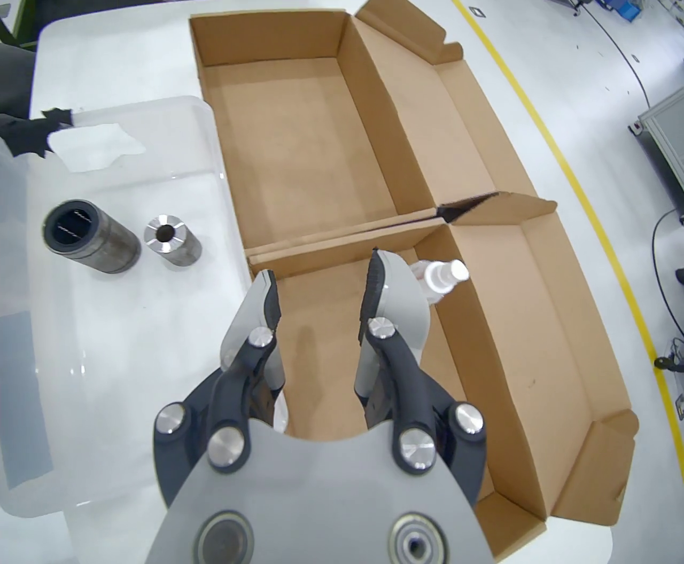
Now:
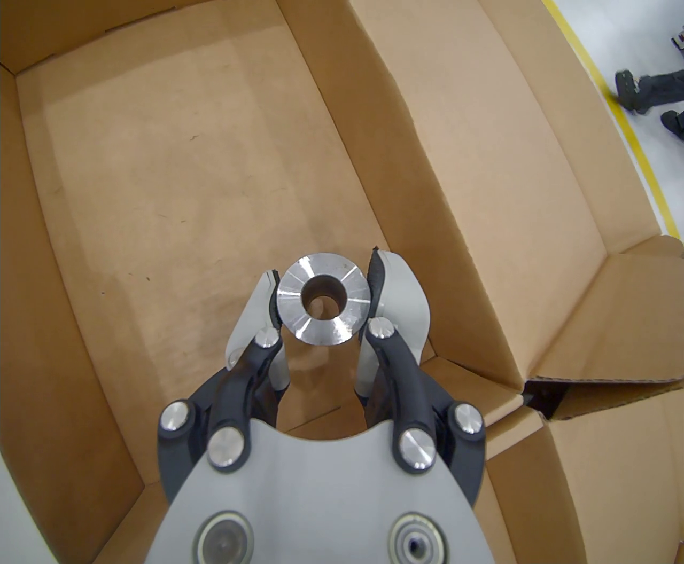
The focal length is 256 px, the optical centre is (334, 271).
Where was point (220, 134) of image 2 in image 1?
[309, 117]
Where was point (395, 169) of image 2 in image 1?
[389, 134]
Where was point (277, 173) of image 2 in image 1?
[333, 137]
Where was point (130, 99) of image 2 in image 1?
[267, 94]
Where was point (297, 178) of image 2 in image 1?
[343, 141]
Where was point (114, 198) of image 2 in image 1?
[256, 133]
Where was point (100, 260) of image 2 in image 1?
[245, 158]
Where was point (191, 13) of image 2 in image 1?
[297, 62]
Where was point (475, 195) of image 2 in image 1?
[420, 142]
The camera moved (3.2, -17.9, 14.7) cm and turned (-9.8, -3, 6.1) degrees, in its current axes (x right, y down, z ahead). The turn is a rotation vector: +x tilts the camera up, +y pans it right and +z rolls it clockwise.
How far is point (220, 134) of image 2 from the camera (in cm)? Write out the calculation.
In image 1: (309, 117)
Lens distortion: small
Without the rotation = (309, 117) rotated by (9.8, 3, -6.1) degrees = (299, 55)
Parallax in x = 299 - 220 = 79 px
Pixels from centre = 299 - 334 = -35 px
Depth = (focal length * move right - pixels from centre * move ahead) / parallax = (256 * 3.2 - (-35) * 14.7) / 79 = (819.2 - (-514.5)) / 79 = 1333.7 / 79 = 16.9 cm
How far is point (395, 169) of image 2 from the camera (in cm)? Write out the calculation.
In image 1: (389, 134)
Lens distortion: small
Without the rotation = (389, 134) rotated by (9.8, 3, -6.1) degrees = (391, 62)
Parallax in y = 62 - 169 = -107 px
Pixels from centre = 62 - 271 = -209 px
Depth = (focal length * move down - pixels from centre * move ahead) / parallax = (256 * (-17.9) - (-209) * 14.7) / (-107) = (-4582.4 - (-3072.3)) / (-107) = -1510.1 / (-107) = 14.1 cm
